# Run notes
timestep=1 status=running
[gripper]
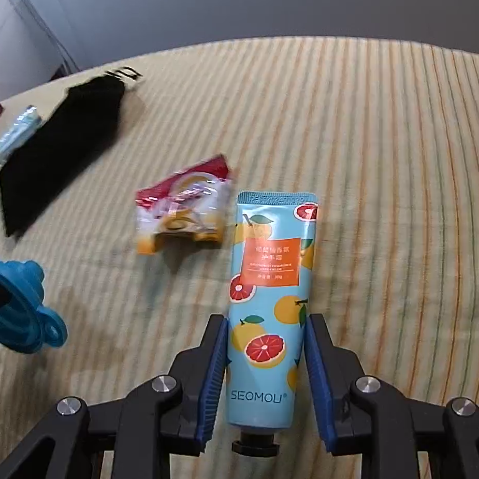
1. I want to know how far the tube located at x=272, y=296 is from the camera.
~12.6 centimetres
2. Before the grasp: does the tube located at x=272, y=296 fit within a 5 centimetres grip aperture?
yep
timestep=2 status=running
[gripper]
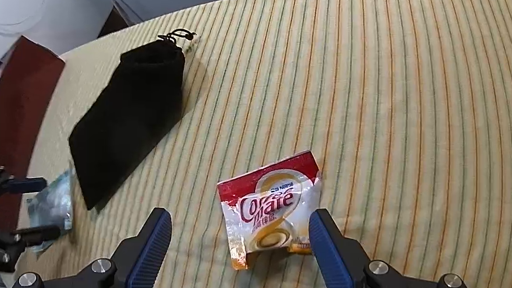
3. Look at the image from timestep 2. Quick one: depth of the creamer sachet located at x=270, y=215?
~14.2 centimetres
